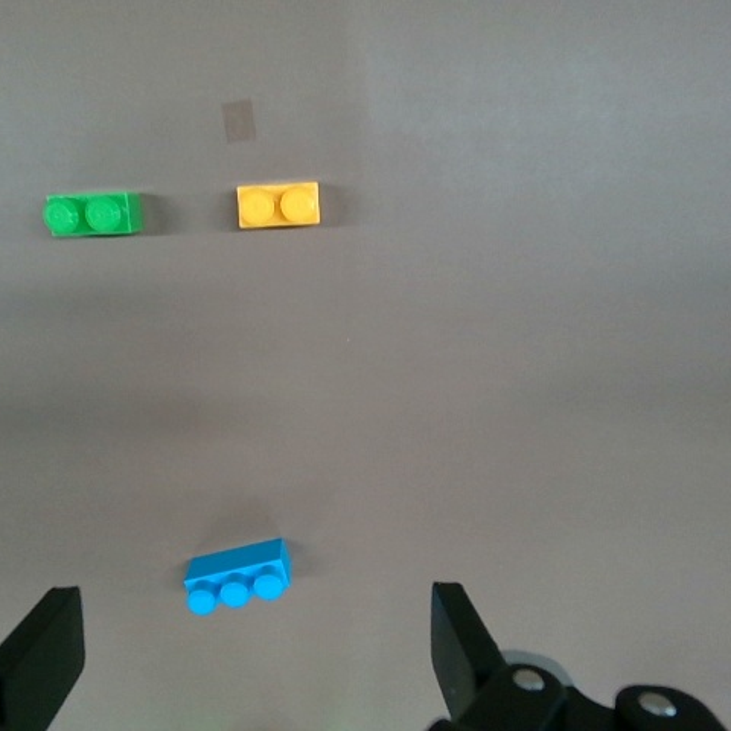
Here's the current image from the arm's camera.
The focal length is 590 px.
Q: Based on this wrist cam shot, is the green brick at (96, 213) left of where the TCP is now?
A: Yes
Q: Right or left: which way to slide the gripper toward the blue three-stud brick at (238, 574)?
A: Left
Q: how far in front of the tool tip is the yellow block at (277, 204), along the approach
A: ~307 mm
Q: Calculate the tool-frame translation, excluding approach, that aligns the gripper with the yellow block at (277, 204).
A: Left by 5 mm; up by 165 mm
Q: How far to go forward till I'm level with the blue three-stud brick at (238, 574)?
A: ~374 mm
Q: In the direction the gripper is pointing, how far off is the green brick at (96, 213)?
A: ~295 mm
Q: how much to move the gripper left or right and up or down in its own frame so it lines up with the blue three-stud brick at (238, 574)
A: Left by 45 mm; down by 161 mm
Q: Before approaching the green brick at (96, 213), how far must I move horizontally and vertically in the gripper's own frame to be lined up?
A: Left by 142 mm; up by 156 mm
